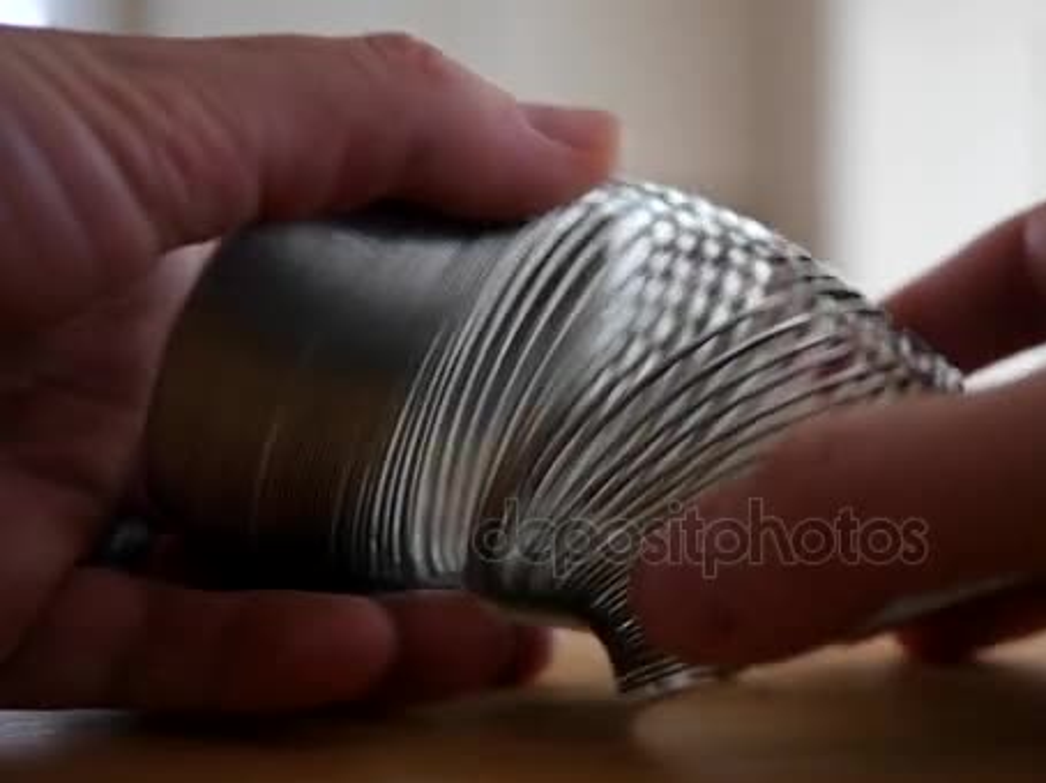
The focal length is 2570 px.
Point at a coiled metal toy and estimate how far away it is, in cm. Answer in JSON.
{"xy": [501, 397], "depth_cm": 38.4}
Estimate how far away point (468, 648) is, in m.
0.460
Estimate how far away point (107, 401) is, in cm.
46.6
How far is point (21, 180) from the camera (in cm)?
39.9
